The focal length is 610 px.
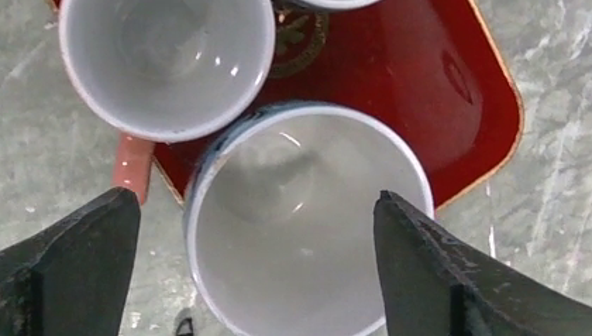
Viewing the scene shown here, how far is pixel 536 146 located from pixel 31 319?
11.94 inches

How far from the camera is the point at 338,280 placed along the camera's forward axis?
0.765 feet

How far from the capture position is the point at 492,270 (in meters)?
0.097

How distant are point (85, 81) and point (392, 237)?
0.388 ft

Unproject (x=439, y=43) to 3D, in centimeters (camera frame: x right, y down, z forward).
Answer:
(7.2, -6.3, 30.7)

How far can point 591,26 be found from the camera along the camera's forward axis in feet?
1.083

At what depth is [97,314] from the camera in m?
0.115

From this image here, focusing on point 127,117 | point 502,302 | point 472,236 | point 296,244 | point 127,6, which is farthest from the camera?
point 472,236

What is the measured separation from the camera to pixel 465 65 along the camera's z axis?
1.018 feet

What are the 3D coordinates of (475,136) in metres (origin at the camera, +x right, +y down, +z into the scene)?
(0.093, -0.017, 0.319)

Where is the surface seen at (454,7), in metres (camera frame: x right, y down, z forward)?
(0.077, -0.078, 0.295)

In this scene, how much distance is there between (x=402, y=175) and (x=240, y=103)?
6.0cm

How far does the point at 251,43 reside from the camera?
20.8cm

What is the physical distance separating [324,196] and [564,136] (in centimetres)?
14.8

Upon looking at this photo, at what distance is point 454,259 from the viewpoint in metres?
0.100

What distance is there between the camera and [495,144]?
1.029 feet

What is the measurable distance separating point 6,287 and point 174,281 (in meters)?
0.218

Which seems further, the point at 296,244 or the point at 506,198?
the point at 506,198

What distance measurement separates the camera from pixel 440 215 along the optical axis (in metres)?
0.328

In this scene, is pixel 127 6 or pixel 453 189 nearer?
pixel 127 6

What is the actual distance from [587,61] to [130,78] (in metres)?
0.244

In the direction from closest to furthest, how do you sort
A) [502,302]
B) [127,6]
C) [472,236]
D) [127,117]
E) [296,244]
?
[502,302] < [127,117] < [127,6] < [296,244] < [472,236]

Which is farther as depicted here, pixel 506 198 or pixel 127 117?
pixel 506 198
